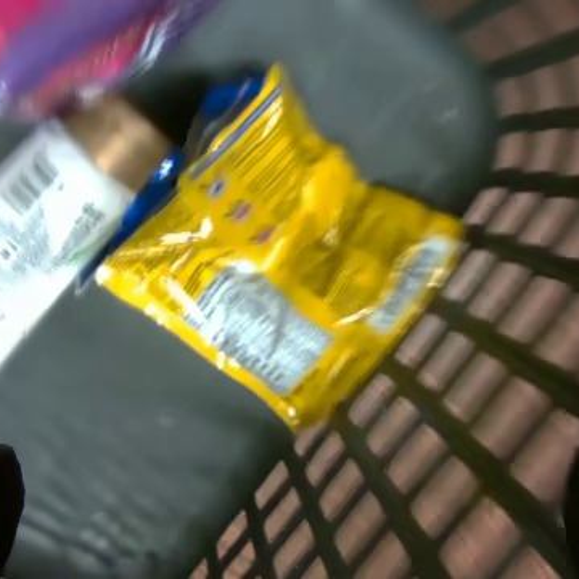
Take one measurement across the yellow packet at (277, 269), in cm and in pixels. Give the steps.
Physical size ≈ 12.3 cm
Edges: (203, 356), (357, 177)
Size in pixels = √((357 - 203)² + (356 - 177)²) = 236 px
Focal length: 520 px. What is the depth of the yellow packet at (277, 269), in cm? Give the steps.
Distance = focal length × physical size / size in pixels = 520 × 12.3 / 236 = 27.1 cm
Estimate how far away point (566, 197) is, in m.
0.22
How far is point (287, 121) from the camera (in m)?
0.25
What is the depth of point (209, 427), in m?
0.29
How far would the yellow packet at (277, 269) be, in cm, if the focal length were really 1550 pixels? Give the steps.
Distance = focal length × physical size / size in pixels = 1550 × 12.3 / 236 = 80.8 cm
